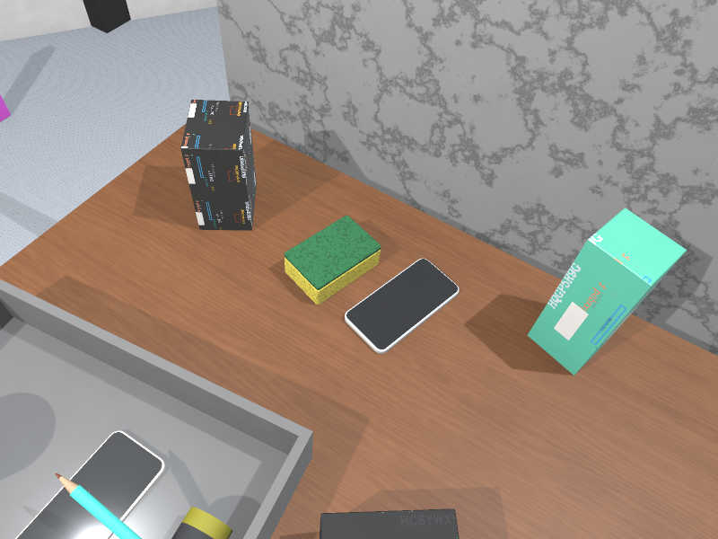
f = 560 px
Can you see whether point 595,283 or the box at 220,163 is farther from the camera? box at 220,163
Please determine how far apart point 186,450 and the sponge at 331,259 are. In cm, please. 27.4
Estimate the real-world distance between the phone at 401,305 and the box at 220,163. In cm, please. 28.0
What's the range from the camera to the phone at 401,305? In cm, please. 70.6
